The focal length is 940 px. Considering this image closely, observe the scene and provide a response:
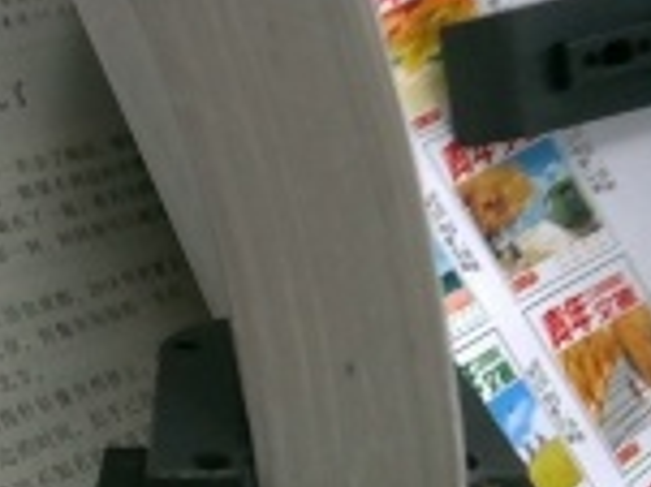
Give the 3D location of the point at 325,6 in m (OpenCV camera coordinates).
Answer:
(0.000, -0.017, 0.070)

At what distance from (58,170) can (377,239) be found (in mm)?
118

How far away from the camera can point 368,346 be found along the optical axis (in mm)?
71

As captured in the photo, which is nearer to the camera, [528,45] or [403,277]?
[403,277]

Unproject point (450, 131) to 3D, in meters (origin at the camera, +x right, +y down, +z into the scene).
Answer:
(0.025, -0.023, 0.204)

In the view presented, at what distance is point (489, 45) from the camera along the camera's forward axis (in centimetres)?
18.4

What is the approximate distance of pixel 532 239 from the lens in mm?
213

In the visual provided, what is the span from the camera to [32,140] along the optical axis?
17.5 centimetres

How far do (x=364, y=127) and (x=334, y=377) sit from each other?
19mm

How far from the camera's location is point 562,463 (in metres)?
0.198

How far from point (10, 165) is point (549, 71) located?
102 millimetres

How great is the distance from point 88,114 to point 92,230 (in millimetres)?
29

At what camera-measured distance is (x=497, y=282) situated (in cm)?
20.7

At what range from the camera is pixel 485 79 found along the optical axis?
0.185 meters

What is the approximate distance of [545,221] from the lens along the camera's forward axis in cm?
21.5

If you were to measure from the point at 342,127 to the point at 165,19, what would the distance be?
0.68 inches

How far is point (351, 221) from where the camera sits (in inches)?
2.79

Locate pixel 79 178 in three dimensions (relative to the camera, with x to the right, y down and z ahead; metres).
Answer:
(-0.047, -0.012, 0.176)
